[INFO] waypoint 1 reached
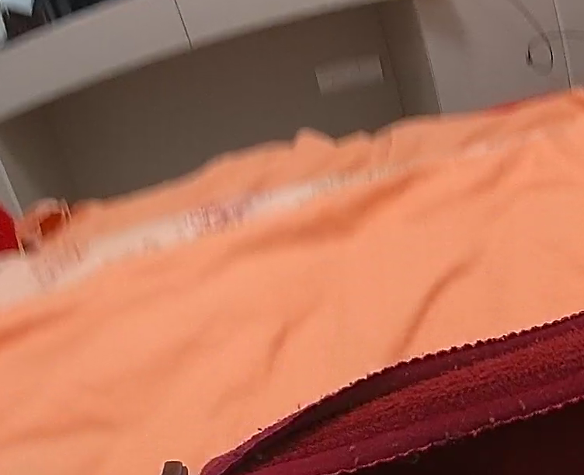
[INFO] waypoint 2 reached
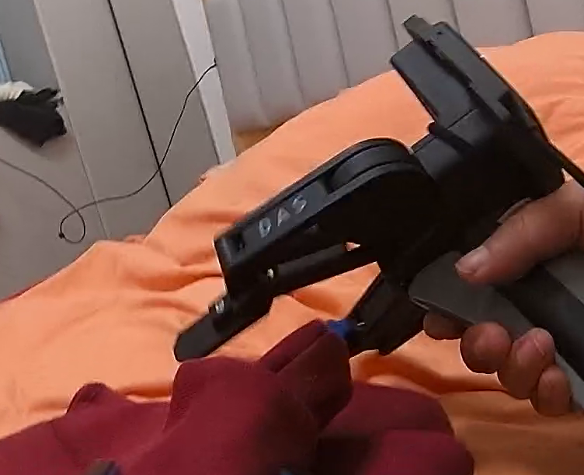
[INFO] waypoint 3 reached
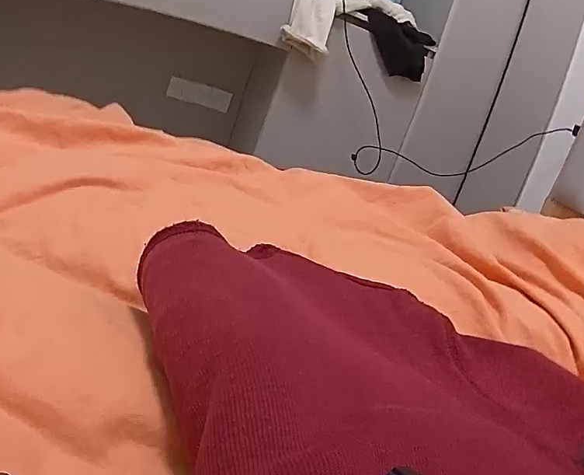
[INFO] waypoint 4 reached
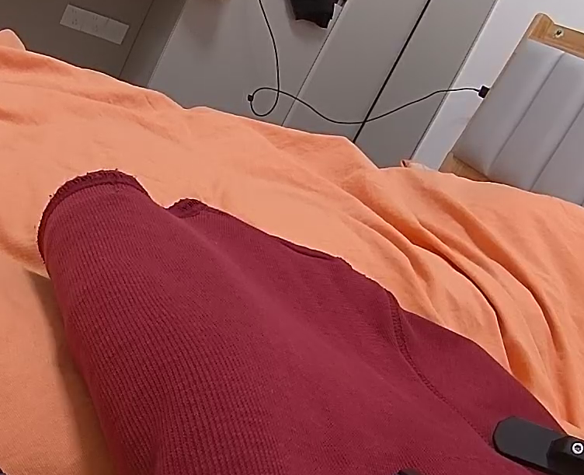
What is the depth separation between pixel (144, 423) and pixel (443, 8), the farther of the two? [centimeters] 181
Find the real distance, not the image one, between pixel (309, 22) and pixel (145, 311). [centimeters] 179
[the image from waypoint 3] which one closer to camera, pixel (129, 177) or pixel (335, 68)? pixel (129, 177)
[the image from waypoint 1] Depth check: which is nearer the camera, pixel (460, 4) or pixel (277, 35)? pixel (460, 4)
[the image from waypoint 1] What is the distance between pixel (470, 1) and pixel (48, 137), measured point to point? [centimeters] 157
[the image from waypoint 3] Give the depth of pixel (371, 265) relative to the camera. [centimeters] 48
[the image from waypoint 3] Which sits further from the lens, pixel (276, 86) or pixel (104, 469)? pixel (276, 86)
